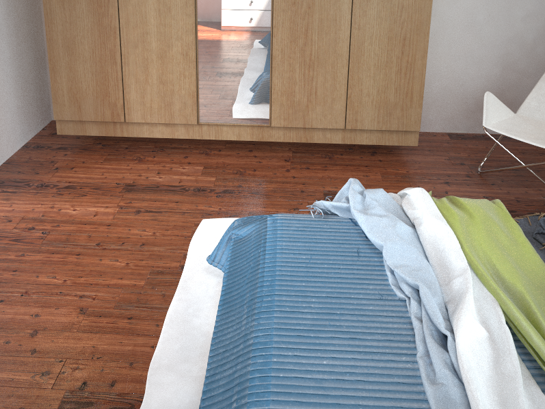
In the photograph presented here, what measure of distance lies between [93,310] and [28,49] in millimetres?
2112

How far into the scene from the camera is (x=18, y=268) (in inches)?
102

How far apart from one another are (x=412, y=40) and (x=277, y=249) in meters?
1.68

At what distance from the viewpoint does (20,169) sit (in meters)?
3.46

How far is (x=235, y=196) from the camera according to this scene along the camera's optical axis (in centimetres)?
322

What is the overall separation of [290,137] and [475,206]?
1487 millimetres

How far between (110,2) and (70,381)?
206cm

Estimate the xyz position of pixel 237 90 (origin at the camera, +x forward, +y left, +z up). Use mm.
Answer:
(3445, 204, 661)

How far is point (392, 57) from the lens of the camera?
10.8 ft

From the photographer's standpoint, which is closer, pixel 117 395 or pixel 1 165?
pixel 117 395

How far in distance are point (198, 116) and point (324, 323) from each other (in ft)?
6.44

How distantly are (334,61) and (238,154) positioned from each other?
0.85 meters

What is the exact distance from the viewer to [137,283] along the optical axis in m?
2.53

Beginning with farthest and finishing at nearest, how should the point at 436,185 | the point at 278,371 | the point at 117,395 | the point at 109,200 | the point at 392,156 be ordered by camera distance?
the point at 392,156
the point at 436,185
the point at 109,200
the point at 117,395
the point at 278,371

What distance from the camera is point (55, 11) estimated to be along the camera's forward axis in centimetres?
325

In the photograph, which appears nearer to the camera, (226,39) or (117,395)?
(117,395)

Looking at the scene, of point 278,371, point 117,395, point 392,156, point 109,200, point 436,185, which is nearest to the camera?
point 278,371

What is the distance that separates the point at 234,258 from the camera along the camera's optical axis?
2303mm

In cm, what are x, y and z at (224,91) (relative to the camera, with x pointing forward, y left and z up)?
(345, 28, 65)

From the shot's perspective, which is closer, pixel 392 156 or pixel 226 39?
pixel 226 39

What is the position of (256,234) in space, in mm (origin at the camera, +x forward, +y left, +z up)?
(2360, 64, -111)

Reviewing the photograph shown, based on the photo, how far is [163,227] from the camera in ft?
9.61

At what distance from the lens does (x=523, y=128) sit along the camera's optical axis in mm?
3379
